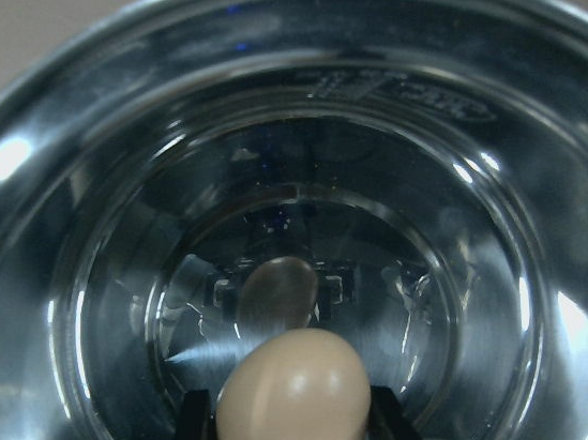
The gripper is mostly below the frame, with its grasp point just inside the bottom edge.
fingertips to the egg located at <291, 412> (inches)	1.4
